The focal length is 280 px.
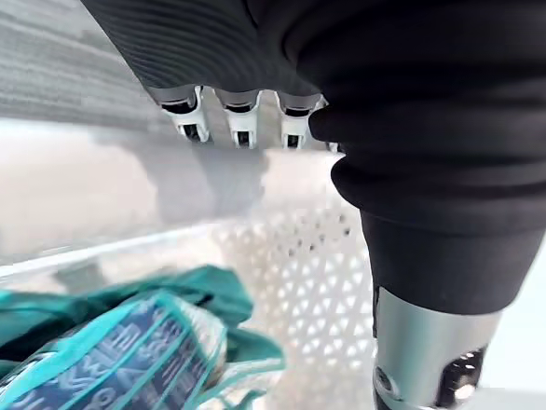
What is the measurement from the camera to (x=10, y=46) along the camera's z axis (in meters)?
0.505

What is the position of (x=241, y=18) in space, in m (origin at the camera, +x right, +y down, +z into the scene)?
(-0.007, -0.042, 0.066)

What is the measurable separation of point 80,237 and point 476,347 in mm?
111

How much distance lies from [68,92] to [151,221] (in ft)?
2.045

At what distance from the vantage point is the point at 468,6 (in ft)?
0.124

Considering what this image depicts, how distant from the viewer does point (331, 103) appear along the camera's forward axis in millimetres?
61

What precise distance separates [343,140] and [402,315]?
41 mm

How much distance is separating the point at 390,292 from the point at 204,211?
7.7 centimetres

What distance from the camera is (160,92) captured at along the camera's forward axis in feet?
0.364

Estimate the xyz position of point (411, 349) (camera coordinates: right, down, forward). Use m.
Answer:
(0.031, 0.033, 0.063)

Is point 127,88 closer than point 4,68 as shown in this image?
No

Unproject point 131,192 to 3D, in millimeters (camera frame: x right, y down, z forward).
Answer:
(-46, -4, 93)

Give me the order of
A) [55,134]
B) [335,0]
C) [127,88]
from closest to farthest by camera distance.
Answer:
1. [335,0]
2. [55,134]
3. [127,88]

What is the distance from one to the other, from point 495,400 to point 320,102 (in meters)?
0.241

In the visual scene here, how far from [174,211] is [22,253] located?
45 mm

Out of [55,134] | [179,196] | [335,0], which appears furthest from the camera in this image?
[179,196]

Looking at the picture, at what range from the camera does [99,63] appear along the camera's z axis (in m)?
0.620

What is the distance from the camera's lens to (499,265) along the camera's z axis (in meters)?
0.051

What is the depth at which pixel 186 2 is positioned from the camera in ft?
0.206

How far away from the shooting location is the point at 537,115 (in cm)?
4.0

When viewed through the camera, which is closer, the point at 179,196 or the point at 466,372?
the point at 466,372

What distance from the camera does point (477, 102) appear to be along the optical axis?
0.136 ft
